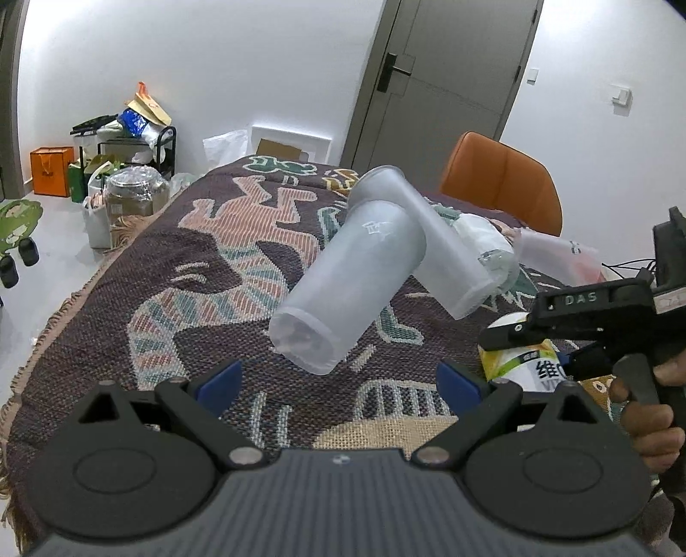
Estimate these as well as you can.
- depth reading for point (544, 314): 0.16 m.
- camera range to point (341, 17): 1.20 m.
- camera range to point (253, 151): 1.58 m.
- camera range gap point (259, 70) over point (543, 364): 1.19 m.
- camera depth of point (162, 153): 1.45 m.
